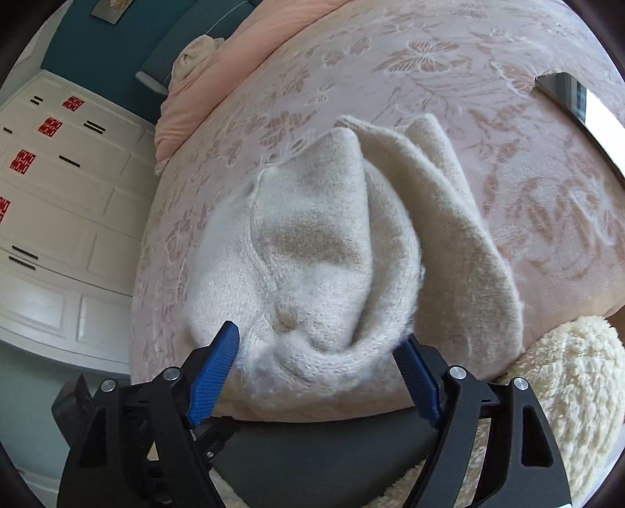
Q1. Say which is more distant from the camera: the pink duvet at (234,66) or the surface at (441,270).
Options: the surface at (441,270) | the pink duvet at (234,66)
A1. the pink duvet at (234,66)

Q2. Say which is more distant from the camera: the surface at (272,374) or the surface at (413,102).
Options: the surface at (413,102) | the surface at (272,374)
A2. the surface at (413,102)

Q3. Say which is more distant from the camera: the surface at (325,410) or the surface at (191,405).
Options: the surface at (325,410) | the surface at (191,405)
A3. the surface at (325,410)

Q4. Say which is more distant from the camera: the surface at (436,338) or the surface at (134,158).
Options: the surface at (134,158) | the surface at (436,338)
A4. the surface at (134,158)

